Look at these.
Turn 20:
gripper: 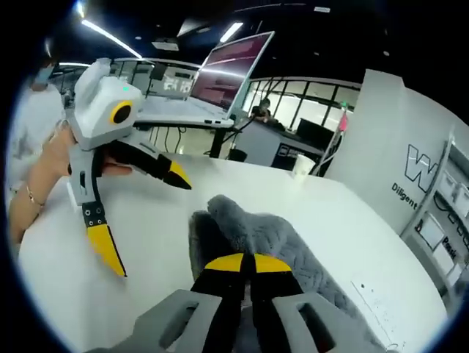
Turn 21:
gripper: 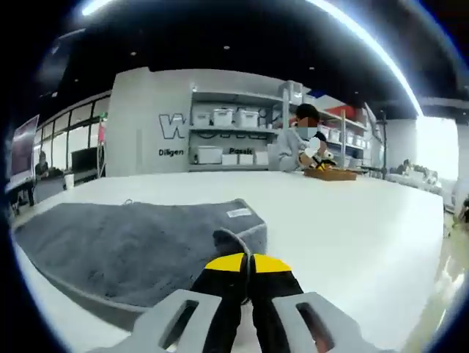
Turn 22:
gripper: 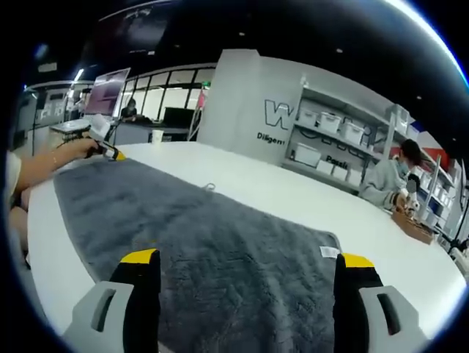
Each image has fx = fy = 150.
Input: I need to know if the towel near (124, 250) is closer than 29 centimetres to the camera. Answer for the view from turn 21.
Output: Yes
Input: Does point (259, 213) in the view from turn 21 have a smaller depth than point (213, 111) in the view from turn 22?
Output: Yes
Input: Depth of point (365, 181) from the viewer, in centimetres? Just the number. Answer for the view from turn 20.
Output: 184.9
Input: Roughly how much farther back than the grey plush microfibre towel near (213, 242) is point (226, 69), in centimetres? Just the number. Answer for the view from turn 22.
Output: 221.4
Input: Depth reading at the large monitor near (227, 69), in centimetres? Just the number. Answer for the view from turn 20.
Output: 32.3
